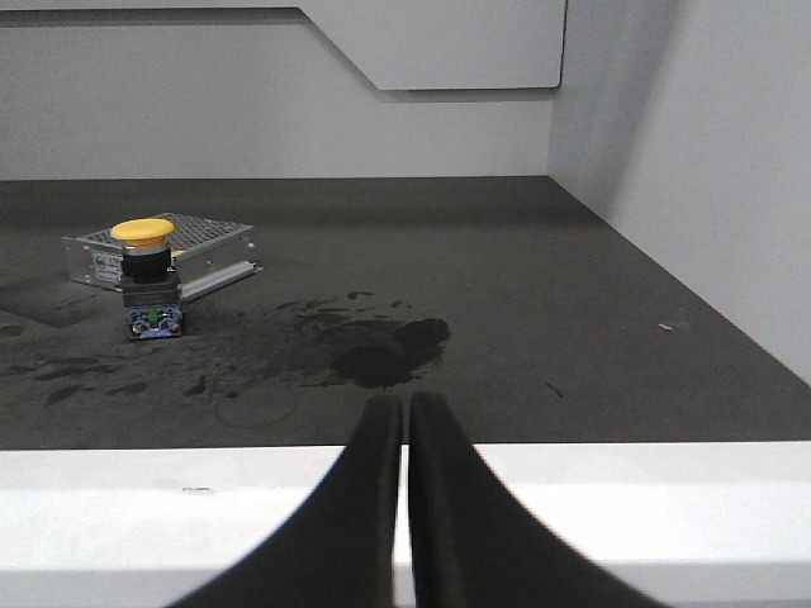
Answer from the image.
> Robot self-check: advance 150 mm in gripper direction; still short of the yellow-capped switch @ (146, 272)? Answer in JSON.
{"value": true}
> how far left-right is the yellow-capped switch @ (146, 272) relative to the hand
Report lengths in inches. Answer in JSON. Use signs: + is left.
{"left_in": 6.6}
